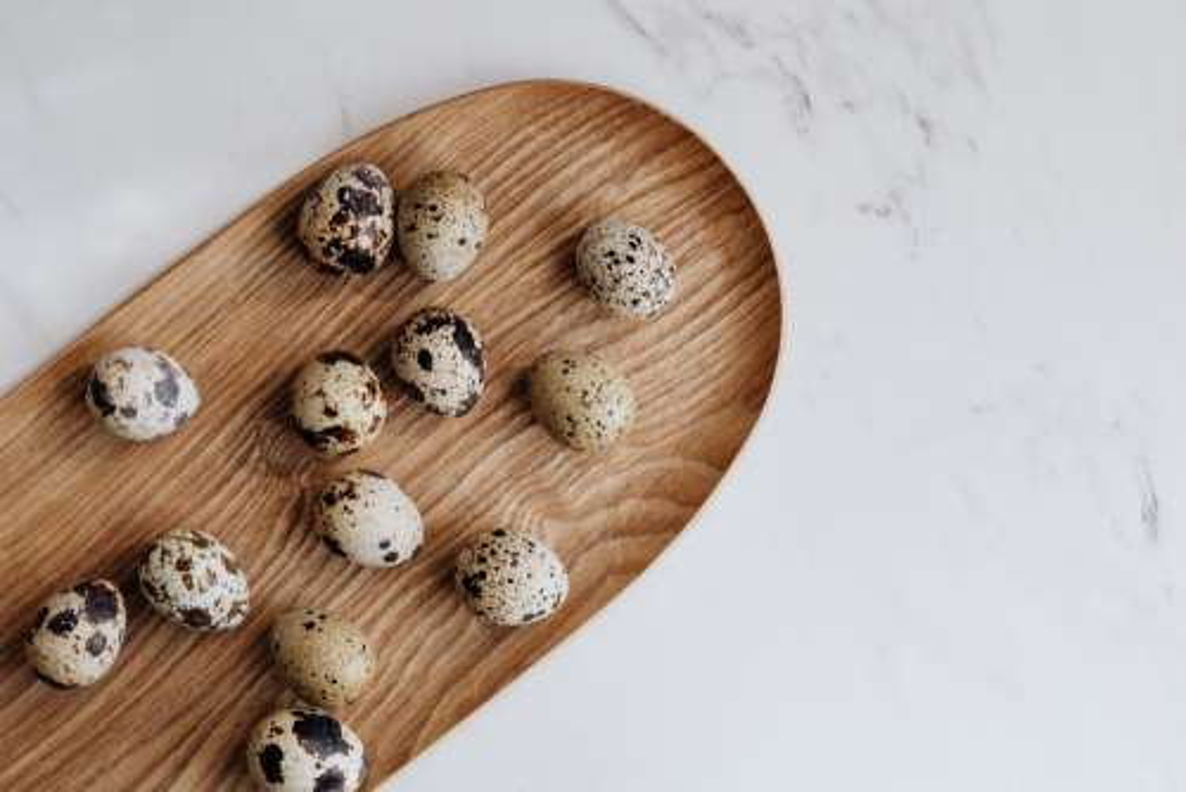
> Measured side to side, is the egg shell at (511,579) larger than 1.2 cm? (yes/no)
yes
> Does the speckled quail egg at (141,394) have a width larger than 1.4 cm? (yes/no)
yes
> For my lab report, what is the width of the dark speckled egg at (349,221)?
2.7 cm
